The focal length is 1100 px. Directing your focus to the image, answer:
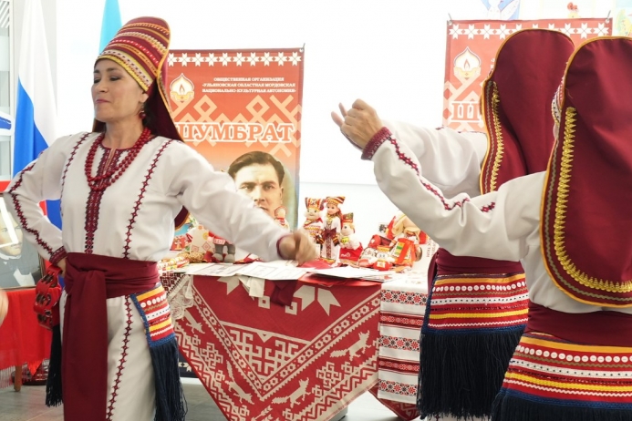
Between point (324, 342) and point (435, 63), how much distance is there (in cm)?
324

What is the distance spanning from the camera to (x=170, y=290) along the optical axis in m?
4.98

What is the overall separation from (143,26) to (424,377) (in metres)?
1.25

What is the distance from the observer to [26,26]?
20.3 feet

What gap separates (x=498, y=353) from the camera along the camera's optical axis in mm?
3038

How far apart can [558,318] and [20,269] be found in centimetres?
375

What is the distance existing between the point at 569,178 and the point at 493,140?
66 centimetres

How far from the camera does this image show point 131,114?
2.98m

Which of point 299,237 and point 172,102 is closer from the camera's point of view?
point 299,237

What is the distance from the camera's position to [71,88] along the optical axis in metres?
7.72

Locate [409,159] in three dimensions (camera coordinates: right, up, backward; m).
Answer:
(0.20, 0.11, -2.50)

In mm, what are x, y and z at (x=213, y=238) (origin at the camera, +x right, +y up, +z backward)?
(-487, -132, -5215)

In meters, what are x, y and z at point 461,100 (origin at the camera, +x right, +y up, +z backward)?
(0.69, 0.52, -5.44)

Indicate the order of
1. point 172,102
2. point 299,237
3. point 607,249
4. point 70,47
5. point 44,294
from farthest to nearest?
point 70,47, point 172,102, point 44,294, point 299,237, point 607,249

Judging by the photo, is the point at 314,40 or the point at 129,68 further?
the point at 314,40

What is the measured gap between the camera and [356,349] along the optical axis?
469cm

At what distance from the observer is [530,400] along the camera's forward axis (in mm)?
2429

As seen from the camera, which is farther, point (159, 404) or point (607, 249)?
point (159, 404)

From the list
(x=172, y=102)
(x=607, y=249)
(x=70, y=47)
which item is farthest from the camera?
(x=70, y=47)

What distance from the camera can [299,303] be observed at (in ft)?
15.6

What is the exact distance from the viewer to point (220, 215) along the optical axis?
2925 millimetres

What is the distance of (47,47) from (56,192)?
4251 millimetres

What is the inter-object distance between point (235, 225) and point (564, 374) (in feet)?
3.13
